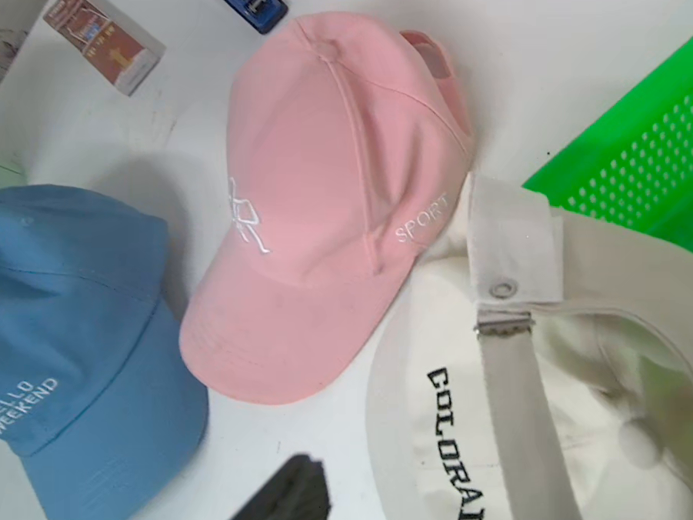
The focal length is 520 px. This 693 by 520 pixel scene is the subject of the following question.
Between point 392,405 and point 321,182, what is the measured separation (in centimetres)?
13.3

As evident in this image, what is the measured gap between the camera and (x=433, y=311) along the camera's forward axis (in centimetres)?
25.0

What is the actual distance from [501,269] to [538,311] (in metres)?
0.017

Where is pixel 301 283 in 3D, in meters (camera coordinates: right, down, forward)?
(-0.025, 0.013, 0.381)

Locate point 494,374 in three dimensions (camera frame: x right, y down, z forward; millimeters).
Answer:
(41, 29, 140)

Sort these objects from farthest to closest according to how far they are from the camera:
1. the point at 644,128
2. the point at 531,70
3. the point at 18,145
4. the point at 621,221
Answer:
1. the point at 18,145
2. the point at 531,70
3. the point at 621,221
4. the point at 644,128

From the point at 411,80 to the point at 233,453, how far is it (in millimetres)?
278

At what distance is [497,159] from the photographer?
1.218ft

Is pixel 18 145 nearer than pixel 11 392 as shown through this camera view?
No

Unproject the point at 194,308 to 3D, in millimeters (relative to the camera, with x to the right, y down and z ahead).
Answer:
(-102, 30, 438)

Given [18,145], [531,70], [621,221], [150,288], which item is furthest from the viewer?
[18,145]

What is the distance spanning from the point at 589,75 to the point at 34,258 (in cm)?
41.0

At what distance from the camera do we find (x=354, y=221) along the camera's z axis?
1.123 ft

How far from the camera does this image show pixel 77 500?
437 millimetres

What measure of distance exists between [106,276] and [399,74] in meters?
0.254

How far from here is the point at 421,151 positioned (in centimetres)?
33.7

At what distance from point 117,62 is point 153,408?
35.2cm

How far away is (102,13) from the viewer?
0.656 meters

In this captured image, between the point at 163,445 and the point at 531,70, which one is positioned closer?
the point at 531,70

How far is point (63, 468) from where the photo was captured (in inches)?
17.37

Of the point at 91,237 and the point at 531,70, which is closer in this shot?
the point at 531,70

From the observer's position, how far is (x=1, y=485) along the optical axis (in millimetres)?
537

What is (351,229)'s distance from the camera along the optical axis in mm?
346
